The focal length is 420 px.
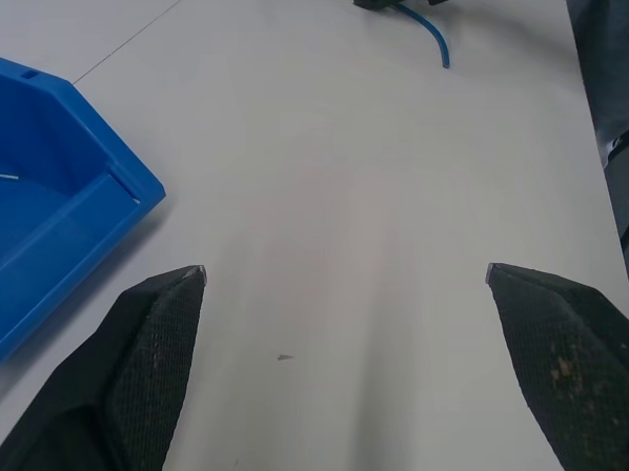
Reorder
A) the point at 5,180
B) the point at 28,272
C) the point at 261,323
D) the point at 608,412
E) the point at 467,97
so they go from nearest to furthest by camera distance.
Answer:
the point at 608,412
the point at 28,272
the point at 261,323
the point at 5,180
the point at 467,97

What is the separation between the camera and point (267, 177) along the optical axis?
0.862ft

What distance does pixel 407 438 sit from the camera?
17.2 cm

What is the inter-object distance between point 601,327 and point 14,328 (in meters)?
0.185

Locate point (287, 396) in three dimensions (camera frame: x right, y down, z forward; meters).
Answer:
(-0.012, 0.070, 0.179)

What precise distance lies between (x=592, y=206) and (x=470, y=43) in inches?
8.16

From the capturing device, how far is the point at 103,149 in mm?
187

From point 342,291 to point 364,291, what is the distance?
0.012 metres

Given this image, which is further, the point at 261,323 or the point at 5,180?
the point at 5,180

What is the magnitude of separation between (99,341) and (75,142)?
163 millimetres

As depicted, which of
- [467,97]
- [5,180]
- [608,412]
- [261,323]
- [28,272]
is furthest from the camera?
[467,97]

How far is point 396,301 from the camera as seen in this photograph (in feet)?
0.702

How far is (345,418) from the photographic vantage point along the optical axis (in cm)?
17.5

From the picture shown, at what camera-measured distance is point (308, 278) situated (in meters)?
0.219

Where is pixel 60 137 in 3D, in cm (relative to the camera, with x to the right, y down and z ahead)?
(-12.2, -4.7, 19.8)

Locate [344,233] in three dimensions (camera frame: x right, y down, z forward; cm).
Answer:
(1.7, -0.1, 23.9)

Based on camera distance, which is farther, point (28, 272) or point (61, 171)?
point (61, 171)

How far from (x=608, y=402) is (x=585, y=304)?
0.017m

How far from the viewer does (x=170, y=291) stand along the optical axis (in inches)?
3.20

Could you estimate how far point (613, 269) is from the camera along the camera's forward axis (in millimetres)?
241

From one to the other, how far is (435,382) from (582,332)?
0.431 ft

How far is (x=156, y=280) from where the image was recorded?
8.8cm

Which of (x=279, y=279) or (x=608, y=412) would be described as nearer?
(x=608, y=412)
